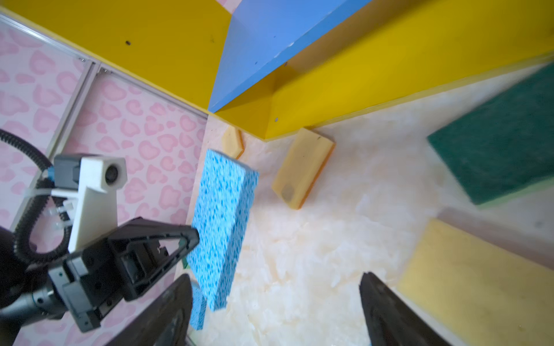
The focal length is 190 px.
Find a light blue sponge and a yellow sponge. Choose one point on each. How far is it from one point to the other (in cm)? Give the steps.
Light blue sponge: at (229, 180), depth ≈ 16.2 cm
Yellow sponge: at (310, 149), depth ≈ 29.9 cm
Difference in the image plane ≈ 10.1 cm
Depth difference = 29.9 - 16.2 = 13.7 cm
Total distance = sqrt(difference in the image plane^2 + depth difference^2) = sqrt(10.1^2 + 13.7^2) = 17.0 cm
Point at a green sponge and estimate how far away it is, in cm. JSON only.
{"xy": [495, 147], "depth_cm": 15.2}
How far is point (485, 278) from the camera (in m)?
0.138
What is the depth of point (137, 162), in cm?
71.6
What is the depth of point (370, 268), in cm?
21.5
